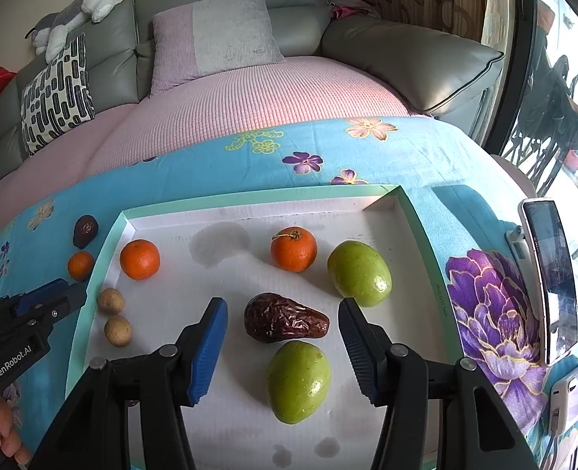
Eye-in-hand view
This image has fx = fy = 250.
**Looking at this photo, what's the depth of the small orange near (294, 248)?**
7.1 inches

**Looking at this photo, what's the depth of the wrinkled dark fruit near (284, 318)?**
5.8 inches

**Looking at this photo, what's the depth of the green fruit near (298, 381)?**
4.6 inches

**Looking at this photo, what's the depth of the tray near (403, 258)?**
7.8 inches

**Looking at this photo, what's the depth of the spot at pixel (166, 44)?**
20.3 inches

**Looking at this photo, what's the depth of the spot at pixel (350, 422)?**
4.9 inches

